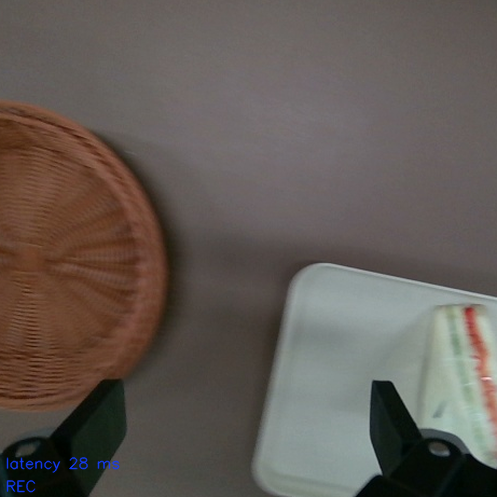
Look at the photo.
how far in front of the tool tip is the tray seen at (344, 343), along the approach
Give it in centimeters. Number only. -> 25.7
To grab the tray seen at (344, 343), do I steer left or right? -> right
